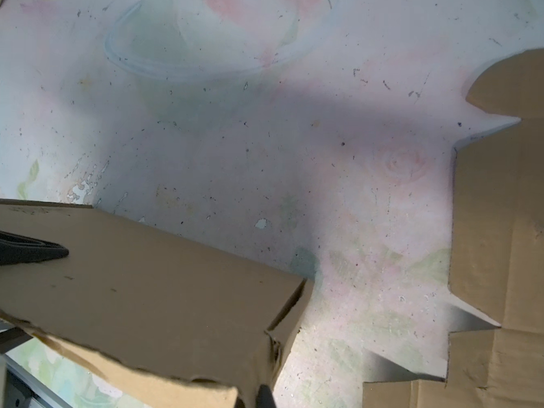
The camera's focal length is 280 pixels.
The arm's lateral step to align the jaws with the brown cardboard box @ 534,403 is 23 cm to the right.
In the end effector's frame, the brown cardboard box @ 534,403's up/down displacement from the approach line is 12 cm down.
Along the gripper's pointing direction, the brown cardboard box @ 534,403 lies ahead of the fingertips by 8 cm.
